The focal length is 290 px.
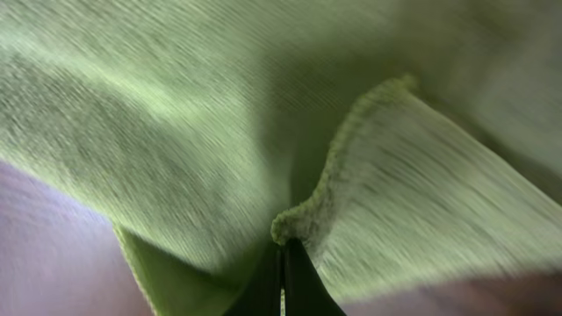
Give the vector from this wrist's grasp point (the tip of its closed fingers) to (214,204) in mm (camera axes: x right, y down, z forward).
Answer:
(-25, -16, 17)

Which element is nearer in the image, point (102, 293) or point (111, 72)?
point (111, 72)

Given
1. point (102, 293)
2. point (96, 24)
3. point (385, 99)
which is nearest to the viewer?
point (96, 24)

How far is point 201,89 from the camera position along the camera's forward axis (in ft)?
0.307

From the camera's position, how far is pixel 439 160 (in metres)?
0.114

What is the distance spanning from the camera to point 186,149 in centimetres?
10.2

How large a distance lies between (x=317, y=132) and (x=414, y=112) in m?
0.037

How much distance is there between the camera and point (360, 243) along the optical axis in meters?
0.127

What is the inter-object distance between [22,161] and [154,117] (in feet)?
0.156

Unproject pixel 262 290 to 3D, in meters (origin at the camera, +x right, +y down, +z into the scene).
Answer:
(-0.003, 0.029, 0.062)

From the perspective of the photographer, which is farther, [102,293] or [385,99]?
[102,293]

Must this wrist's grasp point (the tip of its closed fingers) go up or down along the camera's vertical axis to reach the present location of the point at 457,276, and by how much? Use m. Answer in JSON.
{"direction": "down", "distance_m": 0.028}

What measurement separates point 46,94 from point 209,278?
93 millimetres

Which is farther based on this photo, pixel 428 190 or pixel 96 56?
pixel 428 190

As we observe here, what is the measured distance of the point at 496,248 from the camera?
0.139 meters

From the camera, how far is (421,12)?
91 millimetres

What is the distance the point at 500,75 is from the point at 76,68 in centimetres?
14.5

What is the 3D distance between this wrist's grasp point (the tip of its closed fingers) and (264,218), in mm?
25

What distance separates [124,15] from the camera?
81mm

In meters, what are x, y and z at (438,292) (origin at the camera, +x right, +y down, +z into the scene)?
(0.088, 0.075, 0.156)

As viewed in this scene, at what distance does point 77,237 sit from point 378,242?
12.7 cm

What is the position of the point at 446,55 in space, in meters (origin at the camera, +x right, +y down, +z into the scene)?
(0.059, -0.035, 0.099)

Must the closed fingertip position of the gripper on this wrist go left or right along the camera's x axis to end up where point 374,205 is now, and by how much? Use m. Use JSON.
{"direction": "right", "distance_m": 0.041}

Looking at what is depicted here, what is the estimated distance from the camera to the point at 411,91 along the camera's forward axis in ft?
0.338

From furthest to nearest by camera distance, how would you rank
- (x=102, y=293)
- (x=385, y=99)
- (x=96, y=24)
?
(x=102, y=293)
(x=385, y=99)
(x=96, y=24)

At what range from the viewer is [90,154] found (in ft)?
0.320

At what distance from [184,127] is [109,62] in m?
0.029
